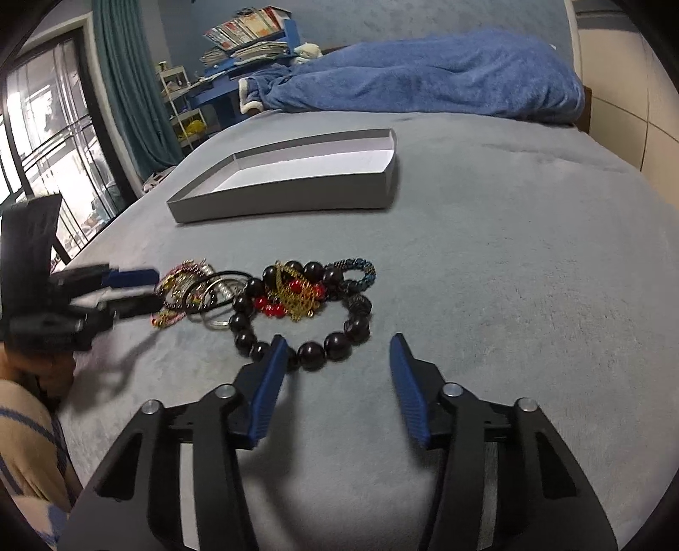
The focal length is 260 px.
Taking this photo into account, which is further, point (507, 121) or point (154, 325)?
point (507, 121)

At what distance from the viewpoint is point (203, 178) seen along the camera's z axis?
364 mm

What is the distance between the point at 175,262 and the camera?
245 mm

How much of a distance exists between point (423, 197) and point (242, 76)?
156.5 centimetres

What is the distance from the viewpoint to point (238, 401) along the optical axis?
0.241 feet

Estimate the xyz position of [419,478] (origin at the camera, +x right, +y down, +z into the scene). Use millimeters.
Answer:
(35, 85, 82)

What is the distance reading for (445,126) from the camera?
484 millimetres

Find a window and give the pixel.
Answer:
(43,140)

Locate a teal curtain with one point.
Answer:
(130, 96)

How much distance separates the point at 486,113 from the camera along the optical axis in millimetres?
627

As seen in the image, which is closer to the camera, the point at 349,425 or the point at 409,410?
the point at 409,410

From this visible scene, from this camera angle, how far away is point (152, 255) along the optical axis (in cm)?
27.3

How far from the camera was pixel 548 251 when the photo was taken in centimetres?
16.2

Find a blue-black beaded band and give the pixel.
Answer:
(360, 268)

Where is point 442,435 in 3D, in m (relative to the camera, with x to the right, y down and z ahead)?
(0.031, 0.046, 0.061)

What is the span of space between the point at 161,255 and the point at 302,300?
0.722 feet

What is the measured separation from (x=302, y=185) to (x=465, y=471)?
0.24 m

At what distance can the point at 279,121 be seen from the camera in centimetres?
82.8

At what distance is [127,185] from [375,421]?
2.42m

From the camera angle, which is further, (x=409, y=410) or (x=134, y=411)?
(x=134, y=411)

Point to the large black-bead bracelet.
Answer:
(334, 346)
